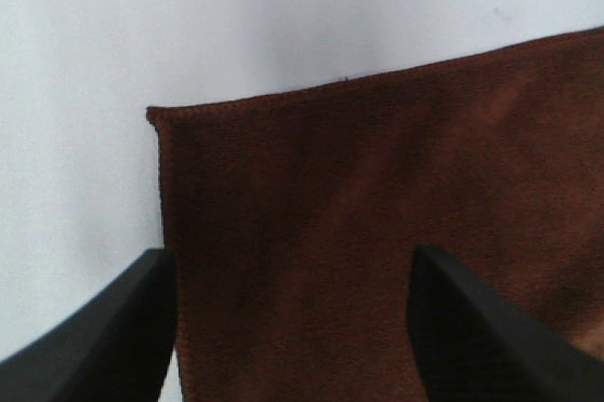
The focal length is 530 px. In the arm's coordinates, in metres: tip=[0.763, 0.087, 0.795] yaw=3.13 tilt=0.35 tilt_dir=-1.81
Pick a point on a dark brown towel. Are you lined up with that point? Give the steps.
Dark brown towel: pixel (499, 156)
Spot straight below the gripper: (272, 232)
Error right in the picture ~ 0.082 m
Error up in the picture ~ 0.028 m
Picture right, in the arm's axes = (cos(yaw), sin(yaw)) = (cos(3.13), sin(3.13)) = (-1.000, 0.012)
Picture up, in the arm's axes = (-sin(yaw), cos(yaw)) = (-0.012, -1.000)
Move = error right * picture right + error up * picture up = 0.082 * (-1.000, 0.012) + 0.028 * (-0.012, -1.000) = (-0.082, -0.027) m
New position = tip + move = (0.763, 0.087) + (-0.082, -0.027) = (0.681, 0.060) m
Distance to move = sqrt((-0.082)**2 + (-0.027)**2) = 0.086 m
Lined up (within 0.02 m)? 0.086 >= 0.02, so no
